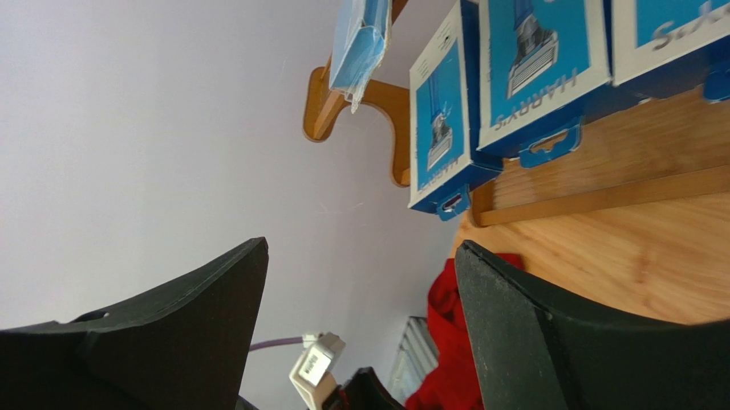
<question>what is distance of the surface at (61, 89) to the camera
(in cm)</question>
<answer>51.7</answer>
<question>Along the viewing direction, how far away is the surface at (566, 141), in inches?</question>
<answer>9.0</answer>
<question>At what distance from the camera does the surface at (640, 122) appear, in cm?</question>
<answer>36.7</answer>
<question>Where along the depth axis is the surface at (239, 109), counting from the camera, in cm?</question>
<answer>58.0</answer>
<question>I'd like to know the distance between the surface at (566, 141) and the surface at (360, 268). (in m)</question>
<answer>0.537</answer>
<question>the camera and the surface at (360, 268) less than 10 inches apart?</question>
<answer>no</answer>
